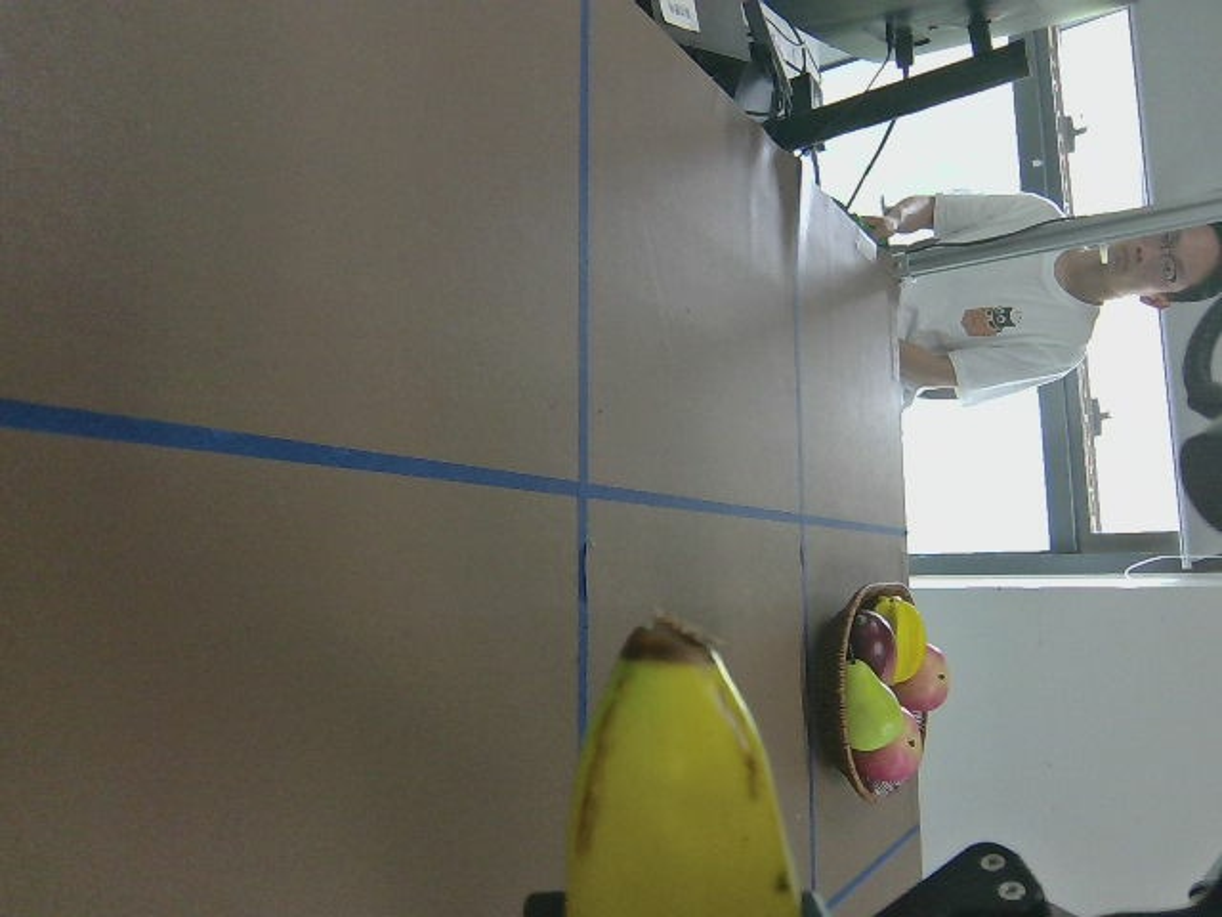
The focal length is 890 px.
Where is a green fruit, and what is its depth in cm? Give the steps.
Pixel: (871, 707)
Edges: (871, 670), (876, 748)
Size in the image = sqrt((876 - 871)^2 + (748 - 670)^2) = 78 px
Physical size ≈ 7.5 cm
Depth = focal length * physical size / size in the image = 890 * 7.5 / 78 = 85.6 cm
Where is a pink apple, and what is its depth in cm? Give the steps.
Pixel: (888, 765)
Edges: (865, 778), (919, 733)
Size in the image = sqrt((919 - 865)^2 + (778 - 733)^2) = 70 px
Physical size ≈ 7.6 cm
Depth = focal length * physical size / size in the image = 890 * 7.6 / 70 = 96.6 cm
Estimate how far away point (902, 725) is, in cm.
89.9
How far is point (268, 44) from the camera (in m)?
0.41
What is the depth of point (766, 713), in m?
0.82
